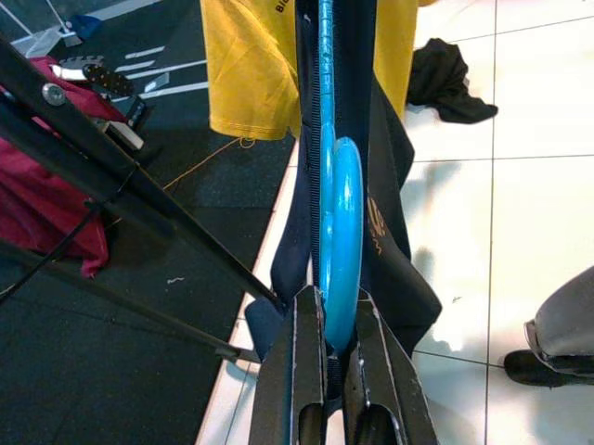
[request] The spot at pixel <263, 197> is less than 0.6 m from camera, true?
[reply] no
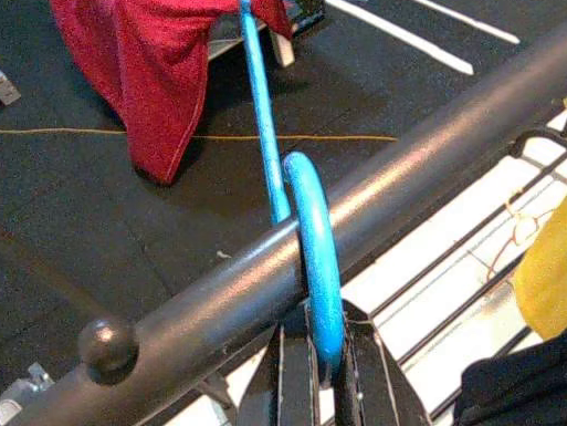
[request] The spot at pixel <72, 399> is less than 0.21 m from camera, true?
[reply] yes
